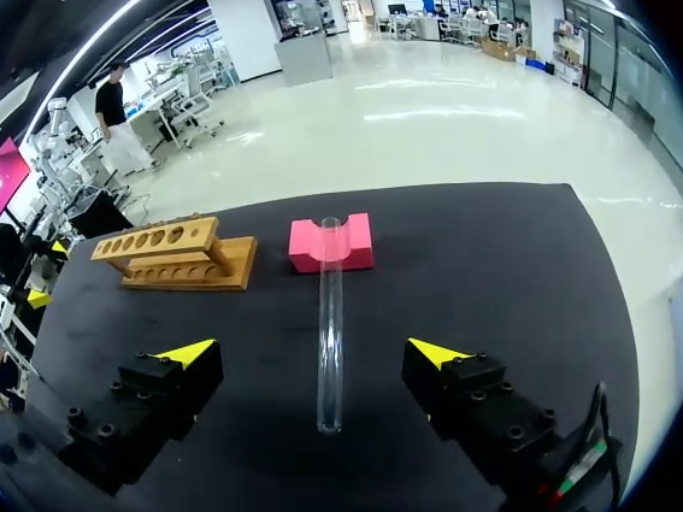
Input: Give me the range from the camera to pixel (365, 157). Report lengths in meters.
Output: 1.767
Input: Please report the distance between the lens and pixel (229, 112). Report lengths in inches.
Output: 116.2
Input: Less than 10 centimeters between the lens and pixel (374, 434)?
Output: No
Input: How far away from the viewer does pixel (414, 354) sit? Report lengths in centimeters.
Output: 10.9
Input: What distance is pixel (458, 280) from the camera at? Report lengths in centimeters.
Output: 23.7
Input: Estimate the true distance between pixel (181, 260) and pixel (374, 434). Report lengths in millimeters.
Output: 303
